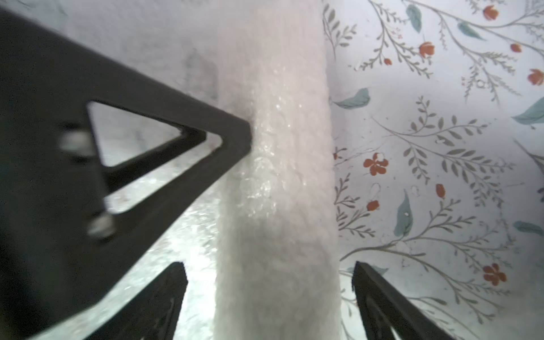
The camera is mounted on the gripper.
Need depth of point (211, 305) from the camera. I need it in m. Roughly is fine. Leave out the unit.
0.15
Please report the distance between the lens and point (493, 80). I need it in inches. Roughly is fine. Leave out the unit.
6
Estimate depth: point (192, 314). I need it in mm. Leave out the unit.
151
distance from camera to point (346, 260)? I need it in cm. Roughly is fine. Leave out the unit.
14
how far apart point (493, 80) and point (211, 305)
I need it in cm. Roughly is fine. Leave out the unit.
27
